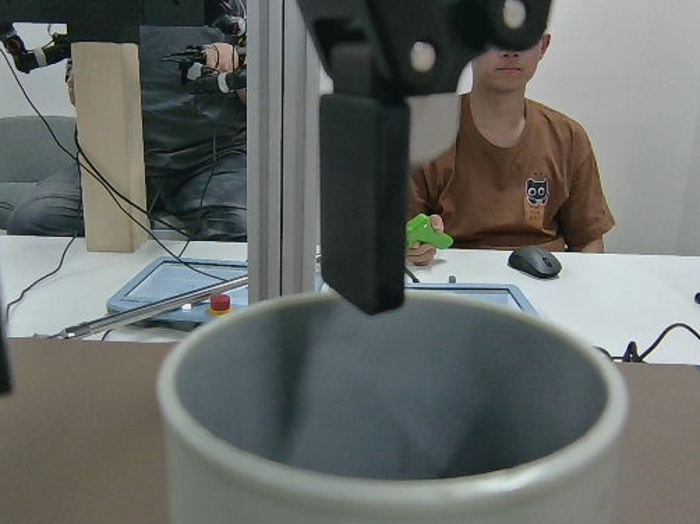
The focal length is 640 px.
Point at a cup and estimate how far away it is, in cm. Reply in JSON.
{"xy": [444, 425], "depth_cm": 15.7}
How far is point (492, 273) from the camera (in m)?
1.17
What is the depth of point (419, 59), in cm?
13.4
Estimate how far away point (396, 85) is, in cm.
13.5
